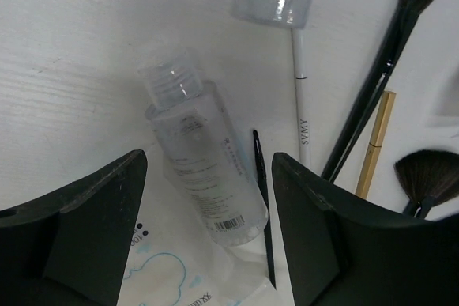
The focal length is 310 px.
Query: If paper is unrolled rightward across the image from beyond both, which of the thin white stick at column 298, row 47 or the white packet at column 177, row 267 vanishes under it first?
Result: the white packet
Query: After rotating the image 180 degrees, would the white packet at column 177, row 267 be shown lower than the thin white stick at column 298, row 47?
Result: no
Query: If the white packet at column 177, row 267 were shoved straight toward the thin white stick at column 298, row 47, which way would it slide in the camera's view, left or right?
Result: right
